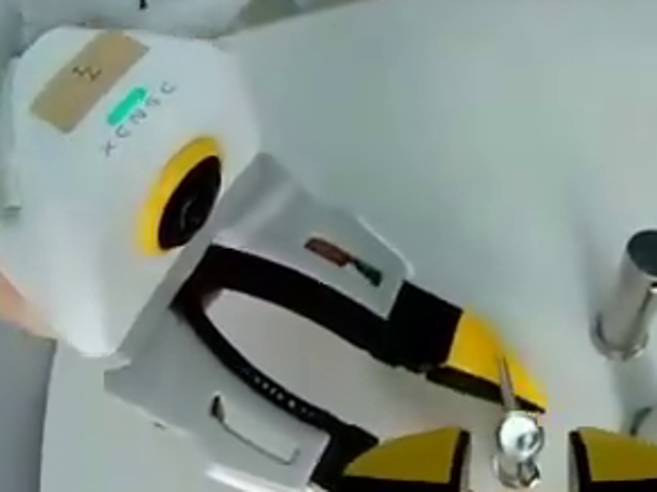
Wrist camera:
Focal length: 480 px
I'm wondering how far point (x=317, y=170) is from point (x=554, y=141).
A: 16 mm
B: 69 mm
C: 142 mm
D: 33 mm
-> C
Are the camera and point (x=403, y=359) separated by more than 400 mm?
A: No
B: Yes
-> A
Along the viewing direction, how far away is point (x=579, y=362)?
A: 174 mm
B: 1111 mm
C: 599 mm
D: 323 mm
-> A
